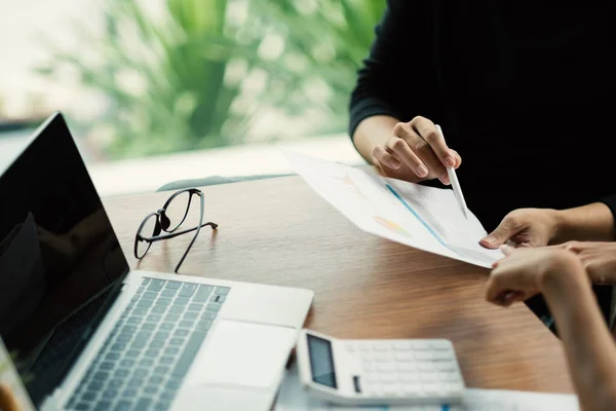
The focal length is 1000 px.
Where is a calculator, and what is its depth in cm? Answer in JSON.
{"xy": [380, 370], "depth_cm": 93.9}
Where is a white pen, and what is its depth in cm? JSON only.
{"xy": [455, 183], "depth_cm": 114.6}
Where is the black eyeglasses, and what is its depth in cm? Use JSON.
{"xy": [169, 223], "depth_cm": 119.0}
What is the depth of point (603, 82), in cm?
129.7
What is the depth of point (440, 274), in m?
1.09
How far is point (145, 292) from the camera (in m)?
1.06
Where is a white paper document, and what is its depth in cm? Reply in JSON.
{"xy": [397, 210], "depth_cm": 108.0}
